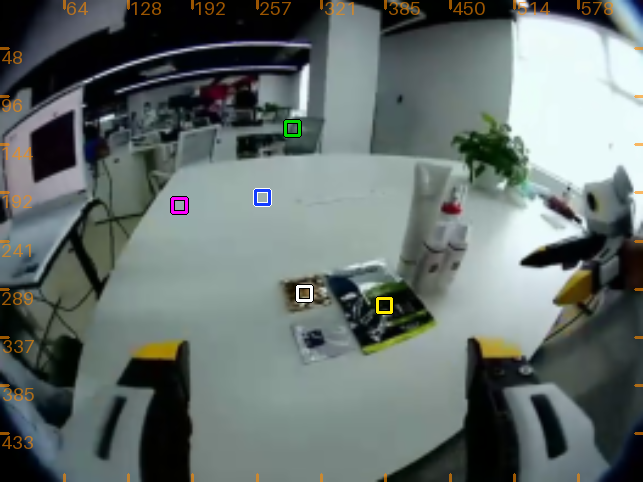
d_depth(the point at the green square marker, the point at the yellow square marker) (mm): 1925
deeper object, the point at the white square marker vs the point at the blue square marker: point at the blue square marker
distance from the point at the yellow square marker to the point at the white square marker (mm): 115
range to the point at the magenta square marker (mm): 589
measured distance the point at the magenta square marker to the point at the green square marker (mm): 1968
